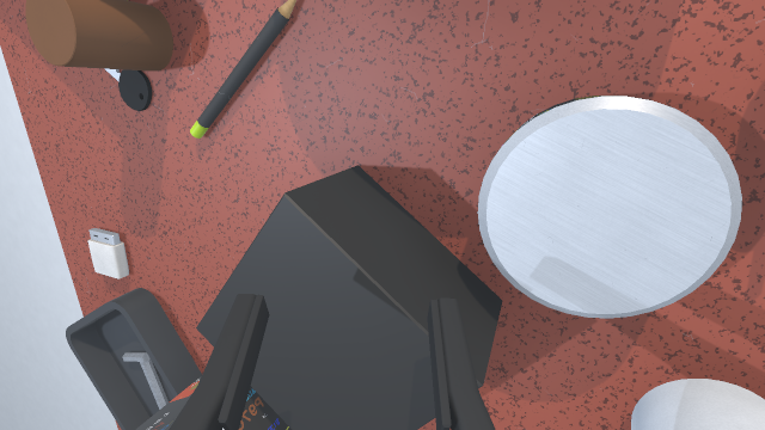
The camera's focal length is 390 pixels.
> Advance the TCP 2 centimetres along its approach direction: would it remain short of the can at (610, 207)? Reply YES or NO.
YES
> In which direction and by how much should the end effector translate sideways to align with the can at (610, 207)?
9.1 centimetres to the right
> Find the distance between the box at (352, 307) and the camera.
15.3 centimetres
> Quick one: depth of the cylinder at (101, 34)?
19.7 centimetres
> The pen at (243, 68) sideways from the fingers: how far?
6.7 centimetres to the left
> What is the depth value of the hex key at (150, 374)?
33.3 centimetres
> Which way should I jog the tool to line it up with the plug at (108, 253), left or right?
Left
